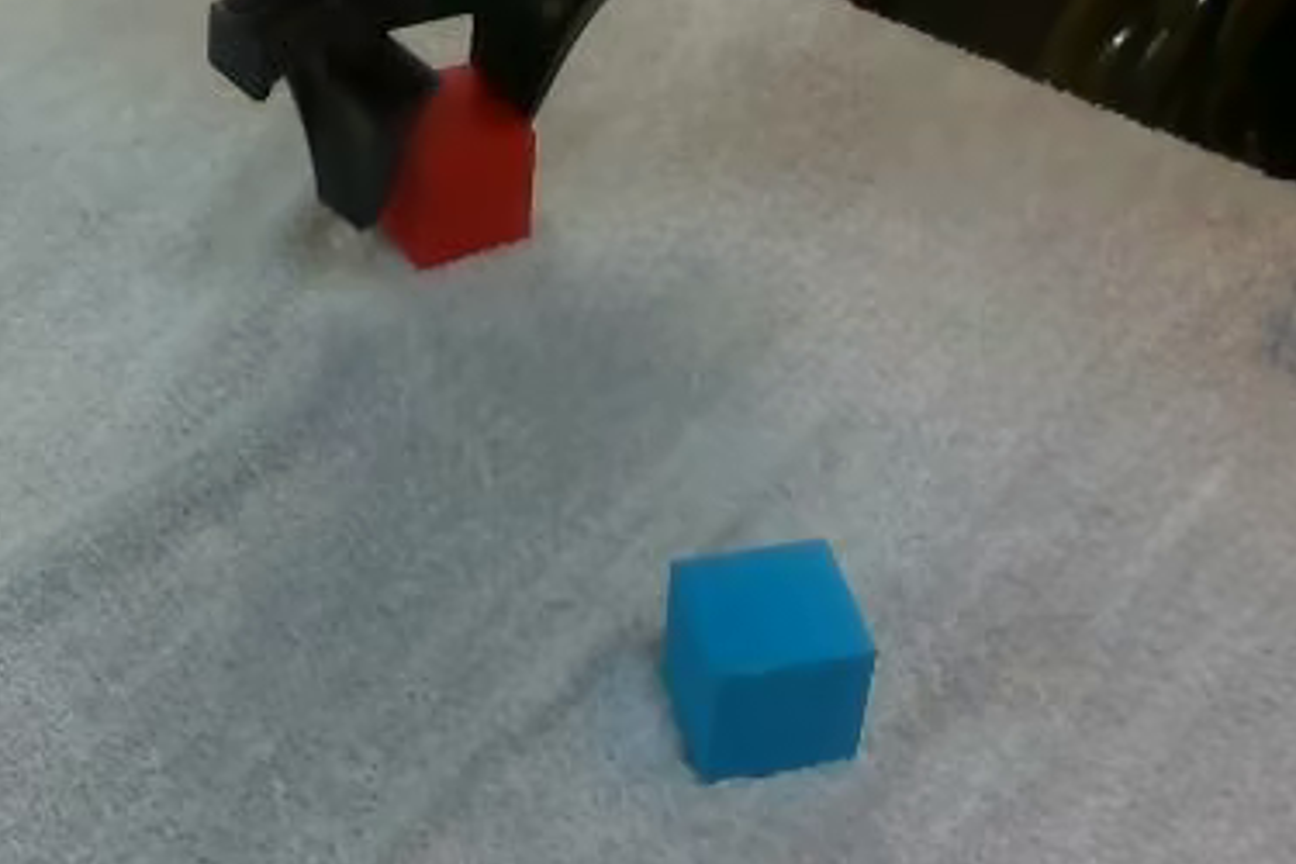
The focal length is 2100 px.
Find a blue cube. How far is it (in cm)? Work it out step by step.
Position in the image: (768, 658)
Opposite edges: (752, 546), (783, 772)
Span in pixels = √((783 - 752)² + (772 - 546)²) = 228 px
Real span ≈ 5.5 cm
Distance = focal length × real span / span in pixels = 2100 × 5.5 / 228 = 50.7 cm
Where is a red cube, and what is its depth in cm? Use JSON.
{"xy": [457, 177], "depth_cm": 62.0}
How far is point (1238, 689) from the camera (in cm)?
53.3
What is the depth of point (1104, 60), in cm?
131.4
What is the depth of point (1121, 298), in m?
0.635
